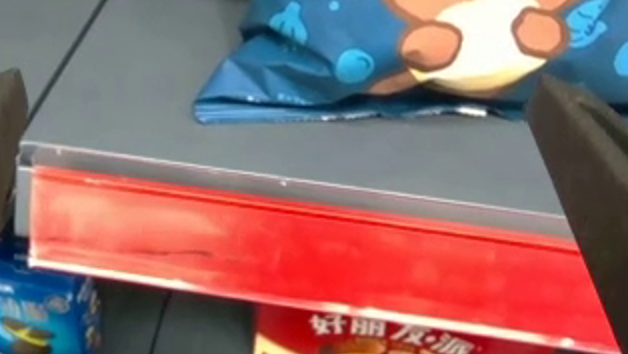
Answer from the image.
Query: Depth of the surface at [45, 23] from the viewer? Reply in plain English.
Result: The camera depth at the surface at [45, 23] is 0.285 m.
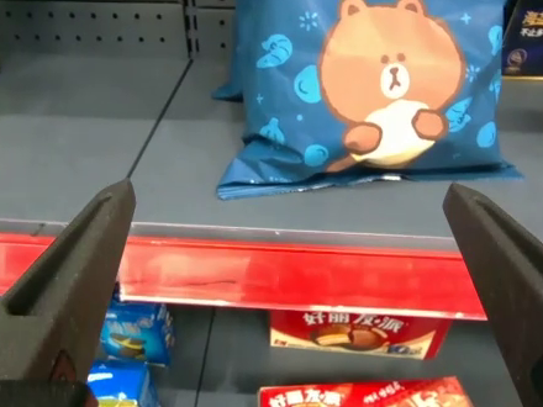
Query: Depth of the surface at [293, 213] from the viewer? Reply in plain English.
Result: The camera depth at the surface at [293, 213] is 0.234 m.
